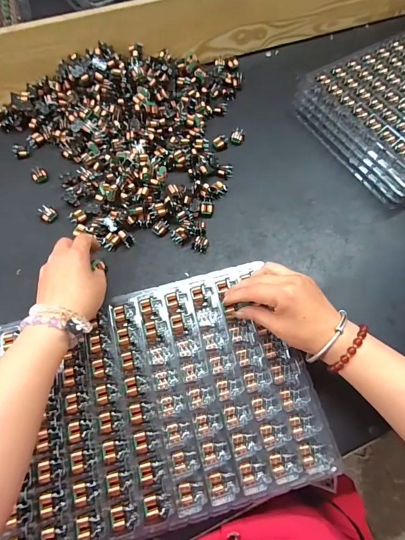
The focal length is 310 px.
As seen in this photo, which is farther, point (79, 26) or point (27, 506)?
point (79, 26)

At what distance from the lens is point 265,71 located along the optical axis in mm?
613

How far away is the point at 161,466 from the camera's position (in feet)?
1.021

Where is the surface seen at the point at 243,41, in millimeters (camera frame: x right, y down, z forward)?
(77, -426, 586)

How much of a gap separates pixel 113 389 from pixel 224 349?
0.130 m

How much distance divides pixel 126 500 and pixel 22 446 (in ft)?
0.381

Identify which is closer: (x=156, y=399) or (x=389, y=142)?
(x=156, y=399)

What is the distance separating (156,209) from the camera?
43.6cm

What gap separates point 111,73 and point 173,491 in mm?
551

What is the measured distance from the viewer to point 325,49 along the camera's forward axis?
60.9cm

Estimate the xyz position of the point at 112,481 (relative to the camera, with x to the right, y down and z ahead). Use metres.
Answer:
(-0.087, 0.205, 0.305)

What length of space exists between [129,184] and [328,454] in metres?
0.409

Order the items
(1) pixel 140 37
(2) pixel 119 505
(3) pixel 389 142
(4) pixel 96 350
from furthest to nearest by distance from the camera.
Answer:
(1) pixel 140 37 > (3) pixel 389 142 > (4) pixel 96 350 > (2) pixel 119 505

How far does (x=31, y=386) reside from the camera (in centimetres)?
26.2

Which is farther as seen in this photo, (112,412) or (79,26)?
(79,26)

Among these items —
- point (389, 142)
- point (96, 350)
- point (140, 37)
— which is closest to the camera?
point (96, 350)

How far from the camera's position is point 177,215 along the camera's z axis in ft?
1.439

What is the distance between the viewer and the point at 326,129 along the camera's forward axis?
512mm

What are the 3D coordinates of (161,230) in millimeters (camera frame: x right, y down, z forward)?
(-58, -56, 442)

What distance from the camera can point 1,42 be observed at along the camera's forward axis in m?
0.457

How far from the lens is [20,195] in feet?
1.580

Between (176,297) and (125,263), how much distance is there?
98 mm

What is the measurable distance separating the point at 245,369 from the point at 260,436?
69 millimetres
